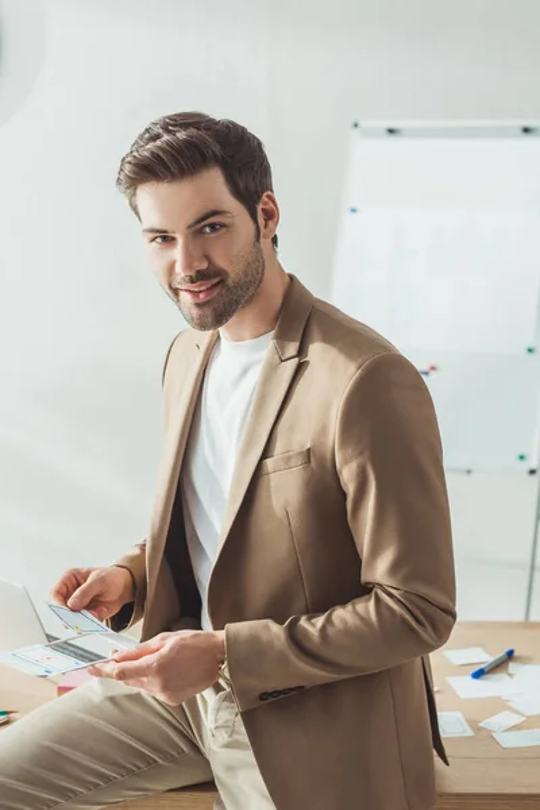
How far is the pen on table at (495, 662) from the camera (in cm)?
212.1
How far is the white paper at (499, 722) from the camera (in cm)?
181.8
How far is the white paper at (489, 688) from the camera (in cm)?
201.6
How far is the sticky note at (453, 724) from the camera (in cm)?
180.9
